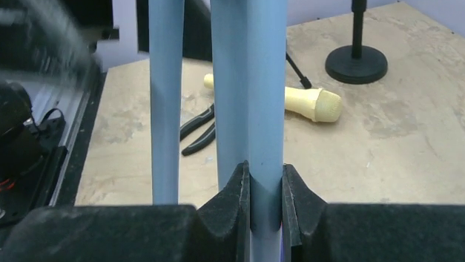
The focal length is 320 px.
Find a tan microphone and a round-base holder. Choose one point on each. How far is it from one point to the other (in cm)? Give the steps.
Tan microphone: pixel (317, 103), depth ~ 45.4 cm
Round-base holder: pixel (354, 71), depth ~ 54.9 cm
Difference in the image plane ~ 9.2 cm
Depth difference = 54.9 - 45.4 = 9.5 cm
Total distance = sqrt(difference in the image plane**2 + depth difference**2) = sqrt(9.2**2 + 9.5**2) = 13.2 cm
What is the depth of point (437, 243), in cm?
3.1
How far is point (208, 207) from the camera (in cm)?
8.8
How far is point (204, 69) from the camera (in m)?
0.638
